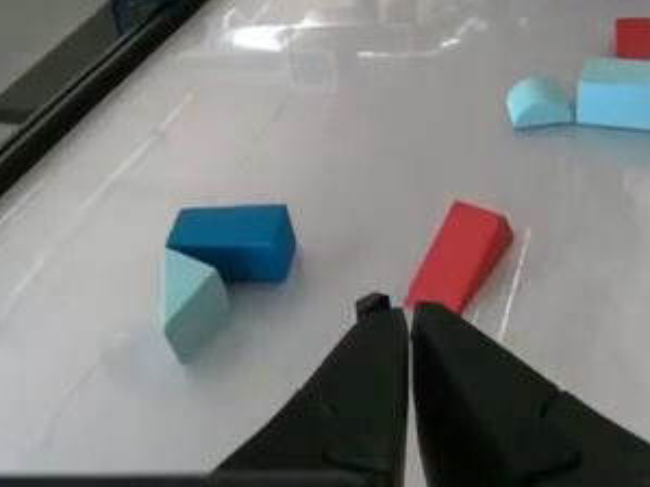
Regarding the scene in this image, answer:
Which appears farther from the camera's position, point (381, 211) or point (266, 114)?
point (266, 114)

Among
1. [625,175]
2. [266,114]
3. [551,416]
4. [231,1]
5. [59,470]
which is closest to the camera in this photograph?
[551,416]

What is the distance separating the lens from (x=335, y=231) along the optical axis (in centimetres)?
38.8

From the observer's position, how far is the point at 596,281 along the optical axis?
32.8 centimetres

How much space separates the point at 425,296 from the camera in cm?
33.1

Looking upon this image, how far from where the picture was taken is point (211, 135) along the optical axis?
47.8 cm

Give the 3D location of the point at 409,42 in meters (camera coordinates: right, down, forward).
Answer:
(0.064, -0.151, 0.520)

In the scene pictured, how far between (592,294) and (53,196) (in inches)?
13.15

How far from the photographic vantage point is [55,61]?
2.383 metres

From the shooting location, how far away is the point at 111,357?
351mm

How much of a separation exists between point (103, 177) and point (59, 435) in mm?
196

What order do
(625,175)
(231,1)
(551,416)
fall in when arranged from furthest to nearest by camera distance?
(231,1) → (625,175) → (551,416)

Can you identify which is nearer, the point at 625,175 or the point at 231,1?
the point at 625,175

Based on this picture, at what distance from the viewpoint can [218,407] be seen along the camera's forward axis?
31.7 cm

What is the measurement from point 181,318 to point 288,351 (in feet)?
0.170

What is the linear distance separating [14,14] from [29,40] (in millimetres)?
286

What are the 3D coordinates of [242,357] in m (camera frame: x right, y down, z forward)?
(-0.039, 0.053, 0.335)

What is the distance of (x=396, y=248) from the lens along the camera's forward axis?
0.369 meters

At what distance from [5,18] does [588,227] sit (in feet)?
9.458

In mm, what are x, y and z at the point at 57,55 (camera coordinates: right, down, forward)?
(-923, -651, 2421)

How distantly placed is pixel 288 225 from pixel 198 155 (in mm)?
125

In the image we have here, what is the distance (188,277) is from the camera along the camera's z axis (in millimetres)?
341

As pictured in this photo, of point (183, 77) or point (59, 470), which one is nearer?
point (59, 470)
